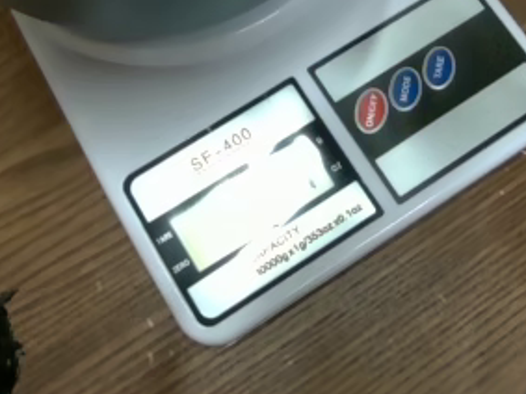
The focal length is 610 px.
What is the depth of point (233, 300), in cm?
18.9
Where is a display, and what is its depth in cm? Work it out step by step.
Position in the image: (253, 197)
Edge pixels: (161, 256), (335, 144)
Size in the image = √((335 − 161)² + (256 − 144)²) = 207 px
Physical size ≈ 6.7 cm
Distance from the camera = focal length × physical size ÷ size in the image = 610 × 6.7 ÷ 207 = 19.7 cm
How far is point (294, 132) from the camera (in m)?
0.205
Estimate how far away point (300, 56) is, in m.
0.212
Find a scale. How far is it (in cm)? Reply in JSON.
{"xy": [281, 132], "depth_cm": 20.4}
